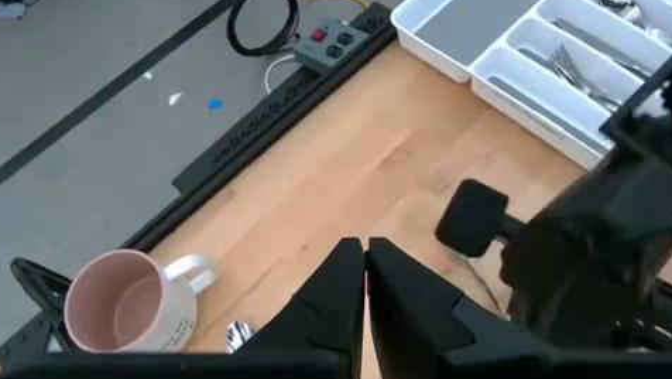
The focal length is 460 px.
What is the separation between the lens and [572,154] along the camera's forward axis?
50.2 centimetres

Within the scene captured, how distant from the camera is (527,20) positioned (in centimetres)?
54.7

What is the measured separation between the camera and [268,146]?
0.557 meters

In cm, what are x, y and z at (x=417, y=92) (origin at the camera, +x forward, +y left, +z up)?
(57.2, -10.1, 12.0)

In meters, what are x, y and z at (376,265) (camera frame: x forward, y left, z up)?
(0.092, -0.008, -0.015)

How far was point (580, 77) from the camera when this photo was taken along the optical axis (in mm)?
543

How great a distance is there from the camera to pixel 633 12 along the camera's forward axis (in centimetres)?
55.3

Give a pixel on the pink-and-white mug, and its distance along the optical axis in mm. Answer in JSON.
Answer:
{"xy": [126, 300], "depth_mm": 471}

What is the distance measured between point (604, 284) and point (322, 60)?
0.768m

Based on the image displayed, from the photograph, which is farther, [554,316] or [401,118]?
[401,118]

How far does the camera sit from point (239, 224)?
0.518 metres

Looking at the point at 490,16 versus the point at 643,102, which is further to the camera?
the point at 490,16

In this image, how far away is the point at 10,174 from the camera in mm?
1606

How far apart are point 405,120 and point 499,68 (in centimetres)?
12.7

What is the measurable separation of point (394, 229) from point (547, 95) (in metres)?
0.238

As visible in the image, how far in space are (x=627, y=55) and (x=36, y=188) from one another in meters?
1.749

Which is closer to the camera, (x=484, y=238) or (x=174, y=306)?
(x=484, y=238)

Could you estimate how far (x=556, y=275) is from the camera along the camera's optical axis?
23.0cm
